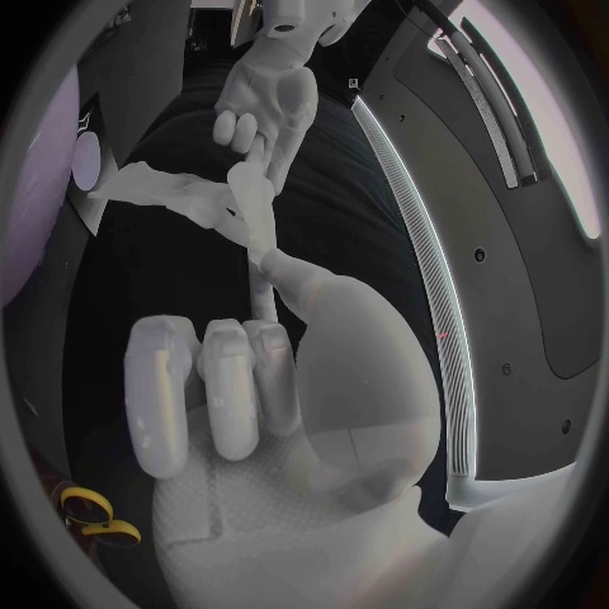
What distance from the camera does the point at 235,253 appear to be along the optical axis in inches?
22.88

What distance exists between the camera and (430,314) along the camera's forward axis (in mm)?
1017

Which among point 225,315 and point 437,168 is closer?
point 225,315

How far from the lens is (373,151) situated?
1519 mm

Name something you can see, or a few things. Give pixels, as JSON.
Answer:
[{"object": "scissors", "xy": [90, 514]}]

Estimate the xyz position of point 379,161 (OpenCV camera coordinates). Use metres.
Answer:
(0.856, -1.215, 1.462)

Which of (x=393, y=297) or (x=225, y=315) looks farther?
(x=393, y=297)

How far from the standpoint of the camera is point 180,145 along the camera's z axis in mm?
582

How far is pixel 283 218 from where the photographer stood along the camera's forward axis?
27.76 inches

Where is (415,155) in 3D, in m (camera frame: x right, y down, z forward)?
(1.069, -1.100, 1.132)

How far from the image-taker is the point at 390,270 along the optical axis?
0.933 meters

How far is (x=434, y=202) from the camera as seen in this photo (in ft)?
3.376

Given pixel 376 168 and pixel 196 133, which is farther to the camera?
pixel 376 168

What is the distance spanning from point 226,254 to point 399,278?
959 mm

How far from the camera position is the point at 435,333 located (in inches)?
37.43

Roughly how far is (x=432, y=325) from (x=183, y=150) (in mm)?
1698

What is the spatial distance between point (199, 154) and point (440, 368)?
1715 mm

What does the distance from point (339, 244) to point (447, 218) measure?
3.159ft
